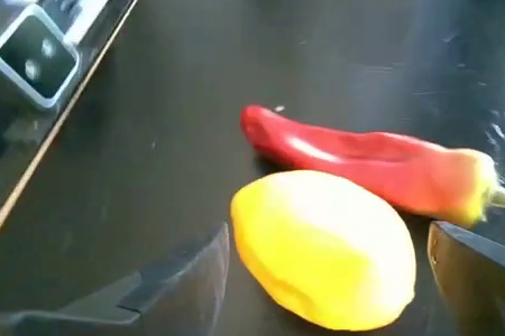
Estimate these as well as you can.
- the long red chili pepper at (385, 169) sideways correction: right 2.7 cm
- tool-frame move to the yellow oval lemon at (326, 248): left 0.1 cm, down 1.3 cm, forward 1.5 cm
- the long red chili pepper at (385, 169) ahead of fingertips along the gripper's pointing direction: 5.5 cm
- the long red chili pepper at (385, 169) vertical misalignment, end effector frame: up 0.2 cm
